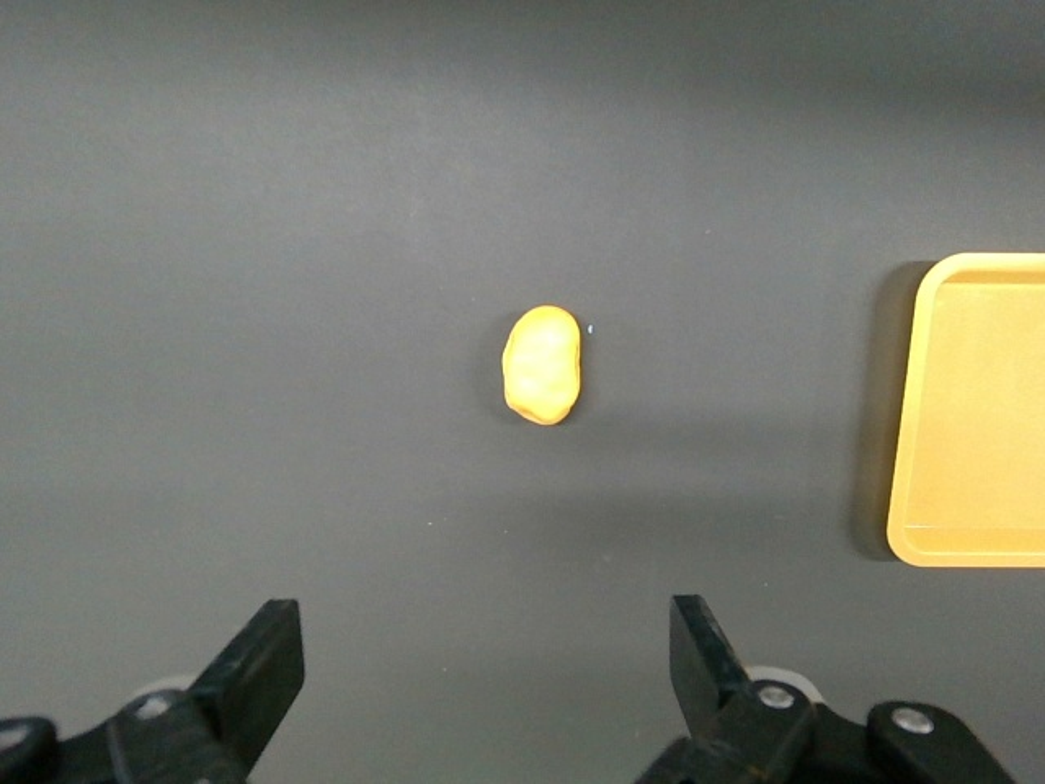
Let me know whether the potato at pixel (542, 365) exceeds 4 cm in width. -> Yes.
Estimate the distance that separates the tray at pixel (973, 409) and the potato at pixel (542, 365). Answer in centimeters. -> 37.8 cm.
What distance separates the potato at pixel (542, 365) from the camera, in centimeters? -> 48.4 cm.
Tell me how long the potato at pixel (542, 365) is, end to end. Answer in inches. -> 3.6 in.
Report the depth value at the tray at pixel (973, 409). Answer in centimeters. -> 53.9 cm.
